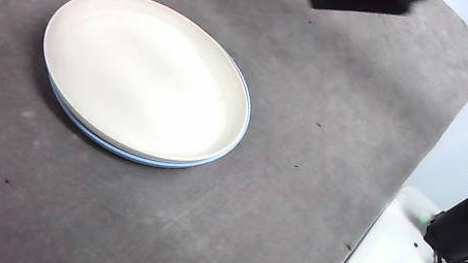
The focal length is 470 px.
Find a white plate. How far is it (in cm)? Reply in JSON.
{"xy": [144, 75], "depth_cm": 49.0}
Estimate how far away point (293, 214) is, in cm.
49.7
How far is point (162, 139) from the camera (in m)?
0.461
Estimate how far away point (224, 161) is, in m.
0.490
